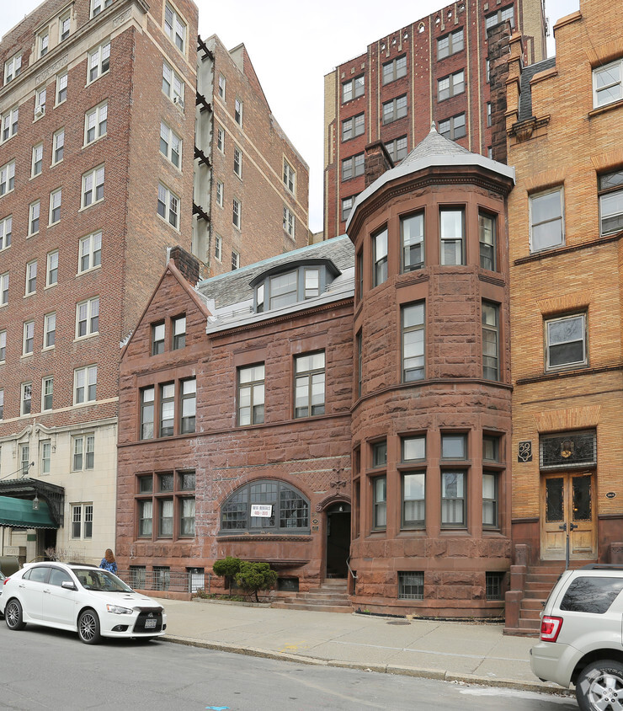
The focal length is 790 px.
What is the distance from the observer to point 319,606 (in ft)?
71.7

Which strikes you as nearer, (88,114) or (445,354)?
(445,354)

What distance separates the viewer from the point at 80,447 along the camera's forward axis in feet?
109

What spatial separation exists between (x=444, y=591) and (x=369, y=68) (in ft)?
150

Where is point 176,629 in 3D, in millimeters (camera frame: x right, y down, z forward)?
(-2993, 6070, 17484)

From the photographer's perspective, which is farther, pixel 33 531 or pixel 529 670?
pixel 33 531

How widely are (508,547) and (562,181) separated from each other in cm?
973

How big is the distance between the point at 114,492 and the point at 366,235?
1486cm

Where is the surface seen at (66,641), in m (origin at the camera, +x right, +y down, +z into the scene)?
(-4.78, 5.58, 15.42)

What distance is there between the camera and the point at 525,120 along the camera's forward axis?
22.1m

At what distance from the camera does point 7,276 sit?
132 ft

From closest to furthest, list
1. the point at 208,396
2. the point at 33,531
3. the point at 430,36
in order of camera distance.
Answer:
the point at 208,396
the point at 33,531
the point at 430,36

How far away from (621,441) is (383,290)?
23.8 ft

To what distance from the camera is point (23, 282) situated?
39.0 m

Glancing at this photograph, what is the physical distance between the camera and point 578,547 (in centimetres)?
1900

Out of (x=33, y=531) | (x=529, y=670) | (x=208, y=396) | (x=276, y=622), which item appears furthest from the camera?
(x=33, y=531)

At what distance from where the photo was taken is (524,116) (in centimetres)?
2277

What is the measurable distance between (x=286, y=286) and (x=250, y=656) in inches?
556

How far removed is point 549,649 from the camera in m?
9.98

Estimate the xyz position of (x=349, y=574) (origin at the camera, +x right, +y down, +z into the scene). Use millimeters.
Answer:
(1068, 6093, 22016)

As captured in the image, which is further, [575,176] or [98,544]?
[98,544]

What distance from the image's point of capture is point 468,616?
1855 centimetres

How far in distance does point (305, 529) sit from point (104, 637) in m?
8.96
